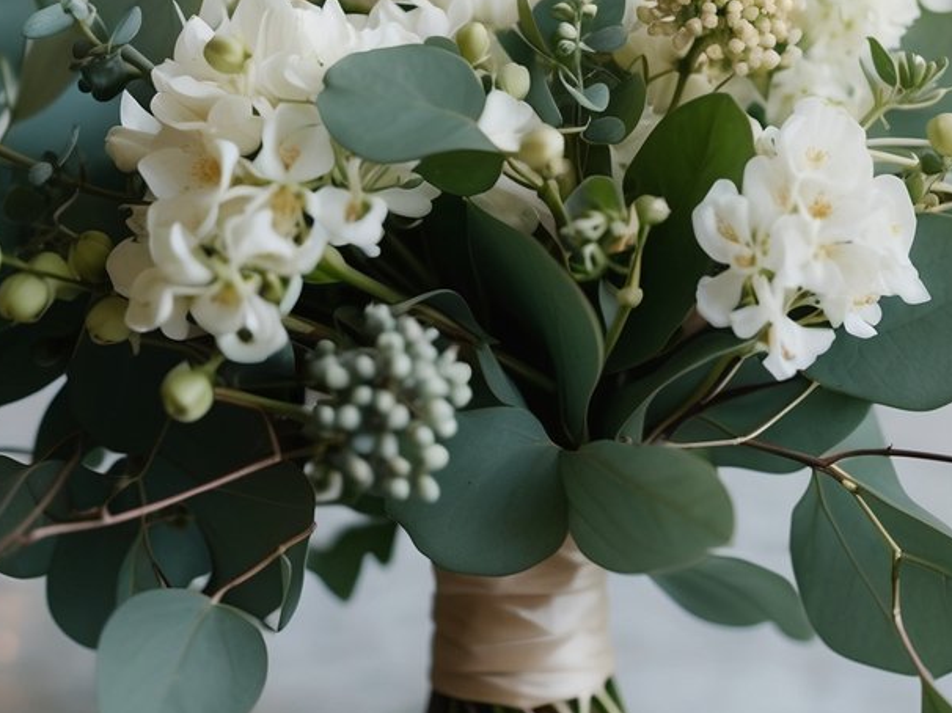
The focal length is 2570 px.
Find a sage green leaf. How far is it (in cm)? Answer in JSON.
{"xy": [684, 187], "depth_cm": 69.3}
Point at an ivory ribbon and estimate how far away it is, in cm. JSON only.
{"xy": [523, 633], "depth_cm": 78.5}
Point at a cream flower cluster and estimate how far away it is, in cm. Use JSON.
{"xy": [259, 168], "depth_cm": 64.6}
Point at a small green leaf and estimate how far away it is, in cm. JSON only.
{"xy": [176, 676], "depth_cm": 65.0}
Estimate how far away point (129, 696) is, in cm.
63.8
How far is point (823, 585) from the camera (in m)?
0.73
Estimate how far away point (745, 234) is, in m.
0.66
